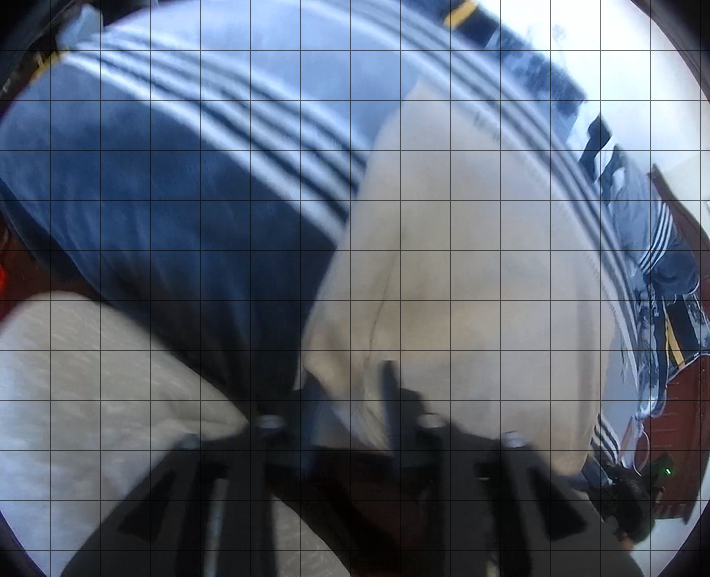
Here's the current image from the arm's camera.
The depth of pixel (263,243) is 15 centimeters.
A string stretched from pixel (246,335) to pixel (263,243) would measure 5 centimeters.
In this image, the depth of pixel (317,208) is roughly 17 centimeters.
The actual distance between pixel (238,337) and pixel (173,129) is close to 16 centimeters.
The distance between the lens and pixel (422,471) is 6 centimeters.
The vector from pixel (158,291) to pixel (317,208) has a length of 11 centimeters.
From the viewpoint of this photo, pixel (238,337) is 14 centimeters away.
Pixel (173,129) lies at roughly 14 centimeters from the camera.
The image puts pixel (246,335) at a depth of 14 centimeters.
